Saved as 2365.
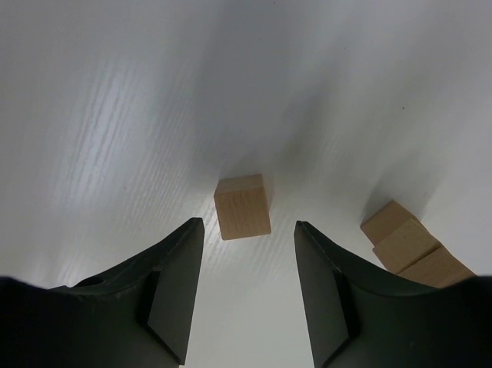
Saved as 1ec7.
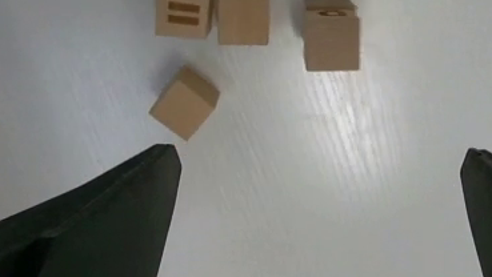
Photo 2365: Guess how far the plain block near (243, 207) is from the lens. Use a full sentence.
The plain block near (243, 207) is at a depth of 0.17 m.
